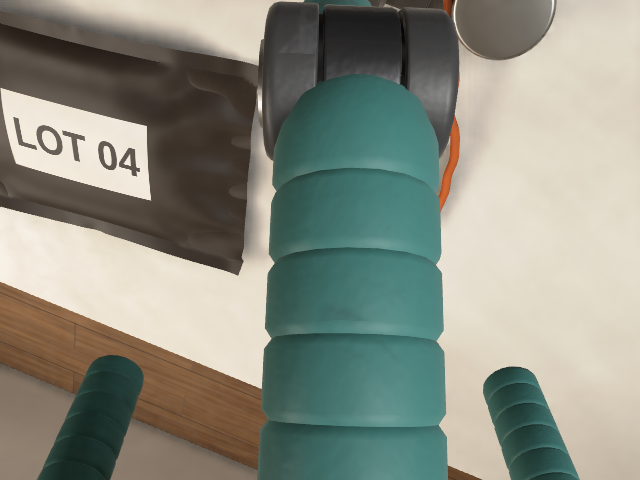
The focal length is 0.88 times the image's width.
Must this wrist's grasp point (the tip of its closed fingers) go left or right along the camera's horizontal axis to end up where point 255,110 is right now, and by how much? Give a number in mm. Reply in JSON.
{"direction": "left", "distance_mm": 61}

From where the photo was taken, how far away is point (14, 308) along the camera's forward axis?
6.701ft

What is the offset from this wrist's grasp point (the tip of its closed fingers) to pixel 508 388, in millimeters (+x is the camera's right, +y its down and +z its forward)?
(46, 25, 8)

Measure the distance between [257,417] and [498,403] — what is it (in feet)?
6.598

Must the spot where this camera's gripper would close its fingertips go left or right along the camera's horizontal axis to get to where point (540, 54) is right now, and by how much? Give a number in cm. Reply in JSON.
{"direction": "right", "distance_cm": 17.4}

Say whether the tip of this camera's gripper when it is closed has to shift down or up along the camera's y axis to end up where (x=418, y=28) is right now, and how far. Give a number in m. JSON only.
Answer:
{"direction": "up", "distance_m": 0.028}

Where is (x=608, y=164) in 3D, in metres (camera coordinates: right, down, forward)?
(0.245, -0.064, 0.483)

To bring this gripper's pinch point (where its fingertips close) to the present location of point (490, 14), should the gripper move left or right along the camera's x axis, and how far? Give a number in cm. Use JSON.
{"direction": "right", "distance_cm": 11.9}

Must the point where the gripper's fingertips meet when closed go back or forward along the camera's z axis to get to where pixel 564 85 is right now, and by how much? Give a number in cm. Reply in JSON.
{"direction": "forward", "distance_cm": 32.6}

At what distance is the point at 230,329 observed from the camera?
716 mm

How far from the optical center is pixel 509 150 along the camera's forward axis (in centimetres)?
49.7

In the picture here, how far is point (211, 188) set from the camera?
58.1 centimetres

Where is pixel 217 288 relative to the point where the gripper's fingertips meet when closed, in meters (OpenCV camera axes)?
(-0.123, 0.047, 0.551)

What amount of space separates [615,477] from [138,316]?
0.627m

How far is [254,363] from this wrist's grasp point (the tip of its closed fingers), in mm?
634

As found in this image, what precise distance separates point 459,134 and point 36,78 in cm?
40.2

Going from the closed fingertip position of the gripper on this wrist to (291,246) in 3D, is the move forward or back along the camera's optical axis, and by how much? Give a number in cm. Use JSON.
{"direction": "back", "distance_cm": 8.9}

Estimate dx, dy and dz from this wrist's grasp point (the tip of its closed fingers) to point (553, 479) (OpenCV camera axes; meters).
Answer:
(0.048, 0.039, -0.013)

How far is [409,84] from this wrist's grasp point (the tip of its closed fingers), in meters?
0.089

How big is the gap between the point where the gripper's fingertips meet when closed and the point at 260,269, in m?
0.521
